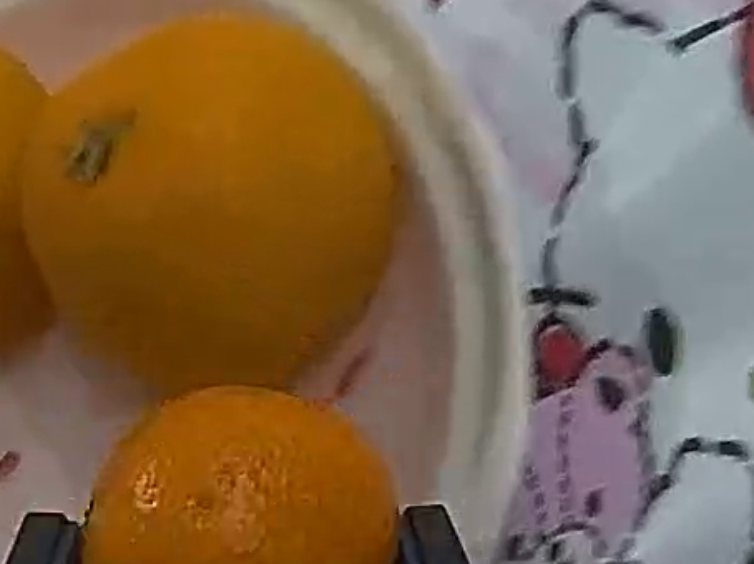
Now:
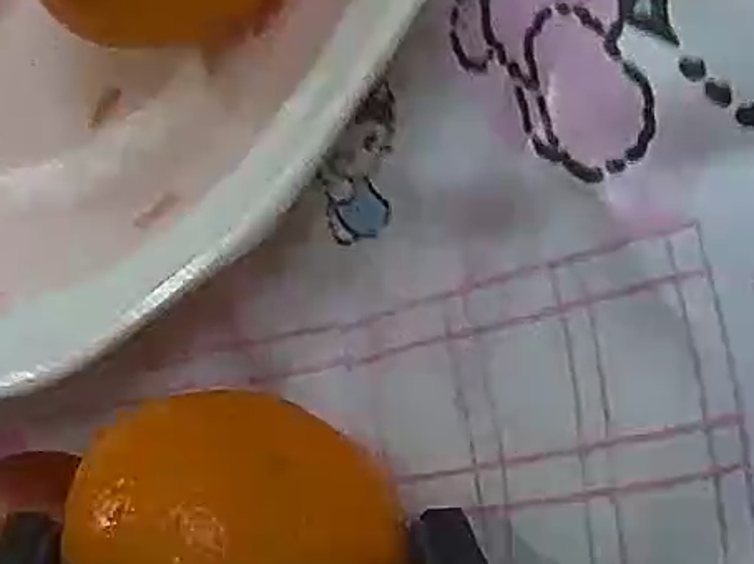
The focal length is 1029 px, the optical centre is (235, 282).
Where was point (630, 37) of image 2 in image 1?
out of view
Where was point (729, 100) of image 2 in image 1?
out of view
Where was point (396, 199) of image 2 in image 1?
out of view
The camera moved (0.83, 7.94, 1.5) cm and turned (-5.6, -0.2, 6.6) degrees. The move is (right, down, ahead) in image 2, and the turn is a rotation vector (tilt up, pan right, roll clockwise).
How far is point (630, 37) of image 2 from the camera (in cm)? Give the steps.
Match in image 1: out of view, so can't triangulate
Depth ≈ 11.7 cm
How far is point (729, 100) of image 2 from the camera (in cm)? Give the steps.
Match in image 1: out of view, so can't triangulate
Depth ≈ 10.9 cm
